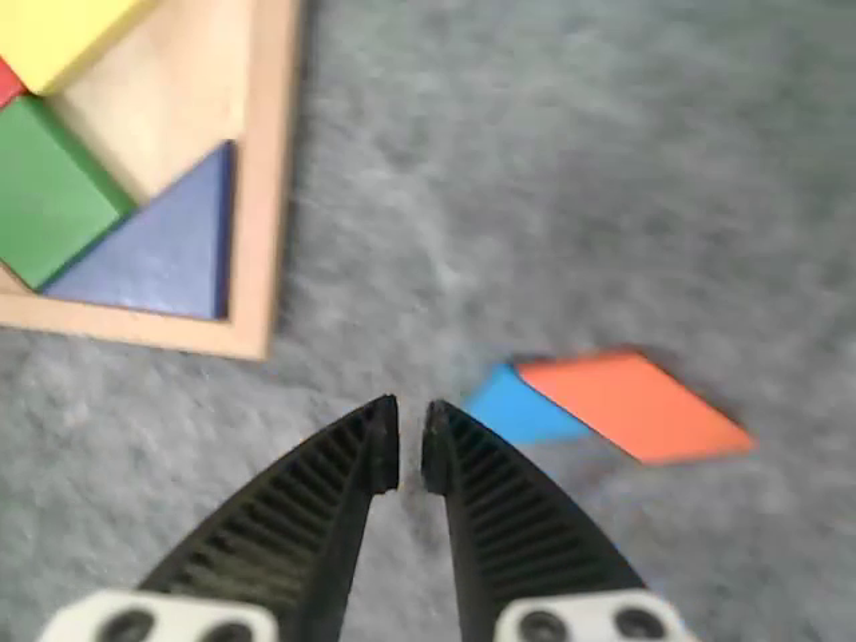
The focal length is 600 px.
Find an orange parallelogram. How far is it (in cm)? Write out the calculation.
Location: (629, 403)
Edges: (611, 441), (661, 370)
Size in the image = sqrt((661 - 611)^2 + (441 - 370)^2) = 87 px
True size: about 2.6 cm
Distance = focal length * true size / size in the image = 600 * 2.6 / 87 = 17.9 cm
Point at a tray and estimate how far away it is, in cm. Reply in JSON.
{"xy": [274, 161], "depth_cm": 15.2}
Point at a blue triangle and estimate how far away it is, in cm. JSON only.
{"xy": [515, 408], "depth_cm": 17.5}
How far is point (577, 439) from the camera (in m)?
0.186
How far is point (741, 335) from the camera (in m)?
0.174
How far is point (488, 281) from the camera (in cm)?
17.0
